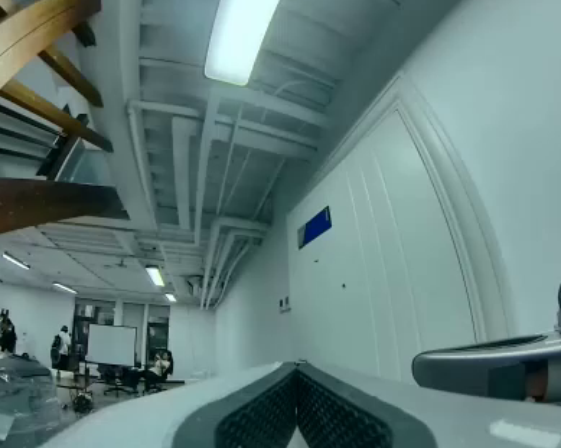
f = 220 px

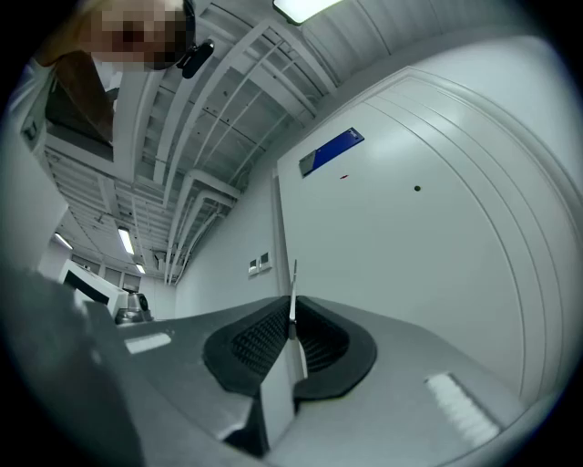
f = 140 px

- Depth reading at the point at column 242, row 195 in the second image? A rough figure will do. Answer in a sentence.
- The depth at the point at column 242, row 195 in the second image is 1187 mm.
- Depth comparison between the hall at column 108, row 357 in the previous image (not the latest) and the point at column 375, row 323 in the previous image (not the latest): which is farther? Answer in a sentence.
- Of the hall at column 108, row 357 in the previous image (not the latest) and the point at column 375, row 323 in the previous image (not the latest), the camera is farther from the hall at column 108, row 357 in the previous image (not the latest).
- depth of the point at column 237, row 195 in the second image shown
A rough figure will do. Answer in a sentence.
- The depth of the point at column 237, row 195 in the second image shown is 1182 mm.
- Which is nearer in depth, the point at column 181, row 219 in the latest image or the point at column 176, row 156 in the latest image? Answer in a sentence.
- Between the point at column 181, row 219 in the latest image and the point at column 176, row 156 in the latest image, the one closer to the camera is the point at column 176, row 156 in the latest image.
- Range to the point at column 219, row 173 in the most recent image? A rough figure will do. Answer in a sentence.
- The depth of the point at column 219, row 173 in the most recent image is 1301 mm.
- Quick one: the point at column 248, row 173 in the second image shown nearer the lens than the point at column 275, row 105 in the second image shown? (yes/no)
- no
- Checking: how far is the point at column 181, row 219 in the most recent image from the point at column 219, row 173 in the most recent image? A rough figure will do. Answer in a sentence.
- The point at column 181, row 219 in the most recent image and the point at column 219, row 173 in the most recent image are 727 mm apart.
